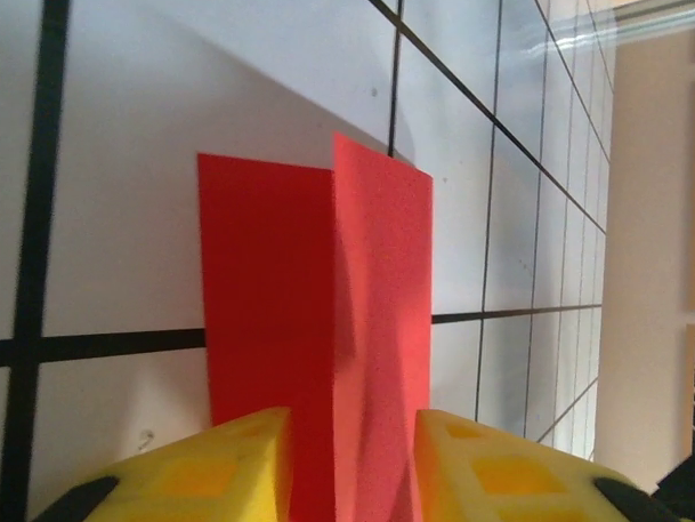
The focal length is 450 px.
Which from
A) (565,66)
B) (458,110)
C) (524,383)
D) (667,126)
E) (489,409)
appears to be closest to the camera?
(458,110)

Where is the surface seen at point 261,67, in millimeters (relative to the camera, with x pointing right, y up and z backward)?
(-19, 44, -102)

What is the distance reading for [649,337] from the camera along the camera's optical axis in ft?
2.091

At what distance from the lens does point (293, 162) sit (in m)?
0.112

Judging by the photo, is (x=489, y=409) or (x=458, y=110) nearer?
(x=458, y=110)

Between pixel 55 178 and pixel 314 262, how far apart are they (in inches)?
1.92

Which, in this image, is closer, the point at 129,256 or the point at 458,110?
the point at 129,256

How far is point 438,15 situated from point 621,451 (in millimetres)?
698

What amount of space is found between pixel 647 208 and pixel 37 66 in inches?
29.81

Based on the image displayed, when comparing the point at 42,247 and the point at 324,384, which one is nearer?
the point at 42,247

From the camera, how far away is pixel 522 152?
27.5 centimetres

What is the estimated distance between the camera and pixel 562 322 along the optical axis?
399 millimetres

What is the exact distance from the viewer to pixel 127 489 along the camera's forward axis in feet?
0.203

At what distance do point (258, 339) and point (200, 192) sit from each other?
32mm

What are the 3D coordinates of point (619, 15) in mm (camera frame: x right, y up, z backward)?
(402, 364, -668)

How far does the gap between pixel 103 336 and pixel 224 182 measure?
0.037 metres

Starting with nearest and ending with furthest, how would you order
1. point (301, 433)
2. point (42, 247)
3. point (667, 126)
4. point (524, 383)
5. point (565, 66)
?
point (42, 247) → point (301, 433) → point (524, 383) → point (565, 66) → point (667, 126)

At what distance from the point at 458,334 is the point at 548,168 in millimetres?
191

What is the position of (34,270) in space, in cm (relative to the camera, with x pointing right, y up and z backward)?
(-4.7, -0.1, -6.7)

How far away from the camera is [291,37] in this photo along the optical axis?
0.110 m

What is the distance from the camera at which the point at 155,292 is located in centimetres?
8.3

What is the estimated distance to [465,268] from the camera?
0.205 metres

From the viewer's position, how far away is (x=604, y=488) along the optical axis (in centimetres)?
6.2
